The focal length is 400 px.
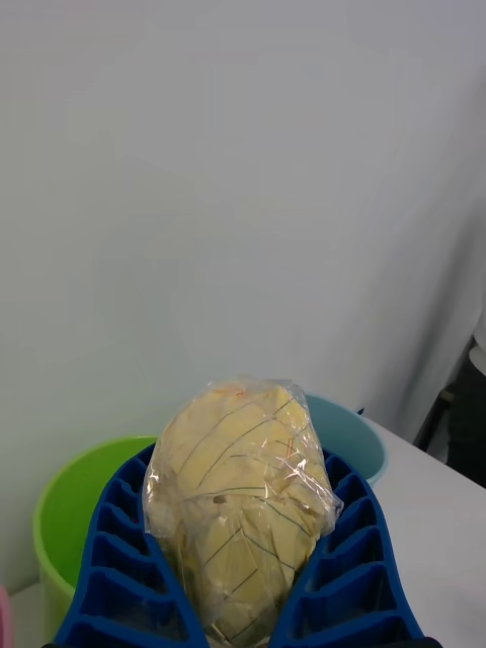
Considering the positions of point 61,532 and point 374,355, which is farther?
point 374,355

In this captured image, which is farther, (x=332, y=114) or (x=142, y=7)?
(x=332, y=114)

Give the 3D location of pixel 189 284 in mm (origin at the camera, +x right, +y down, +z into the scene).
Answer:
(-56, -46, 433)

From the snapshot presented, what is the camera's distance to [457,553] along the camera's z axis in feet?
1.941

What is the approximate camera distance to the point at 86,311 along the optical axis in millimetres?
363

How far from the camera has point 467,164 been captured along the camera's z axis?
809 mm

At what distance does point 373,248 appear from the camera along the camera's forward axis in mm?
677

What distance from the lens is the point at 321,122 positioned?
18.66 inches

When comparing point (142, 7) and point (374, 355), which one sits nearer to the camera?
point (142, 7)

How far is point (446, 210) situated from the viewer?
82.0 centimetres

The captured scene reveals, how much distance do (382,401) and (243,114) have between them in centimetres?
79.6

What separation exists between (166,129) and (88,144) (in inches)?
2.85

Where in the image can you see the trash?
(241, 506)

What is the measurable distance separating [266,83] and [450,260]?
0.734 meters

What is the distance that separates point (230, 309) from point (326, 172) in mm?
219

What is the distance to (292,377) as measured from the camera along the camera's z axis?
65.1cm

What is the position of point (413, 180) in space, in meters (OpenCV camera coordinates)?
(0.297, -0.251, 0.684)

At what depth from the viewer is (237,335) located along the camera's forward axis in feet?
1.709
